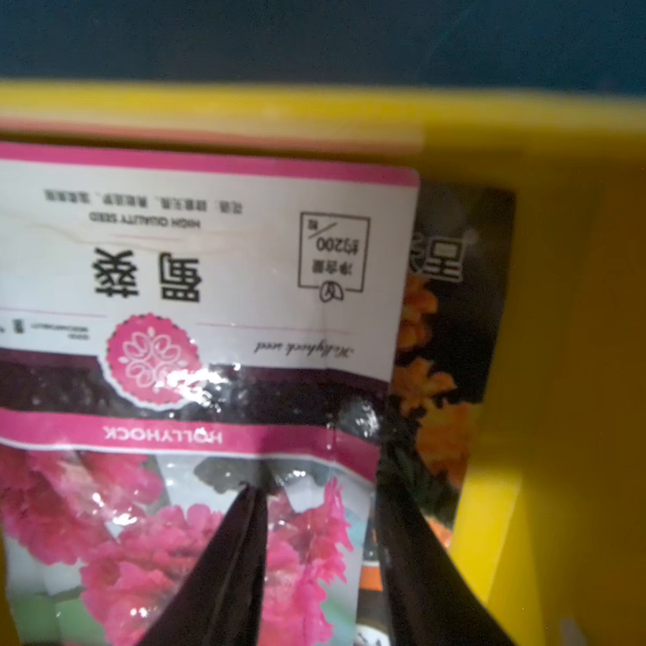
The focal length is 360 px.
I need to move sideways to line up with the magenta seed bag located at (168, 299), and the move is 3.6cm left.
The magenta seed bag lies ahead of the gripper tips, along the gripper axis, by 0.9cm.
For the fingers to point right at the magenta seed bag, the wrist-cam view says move up.
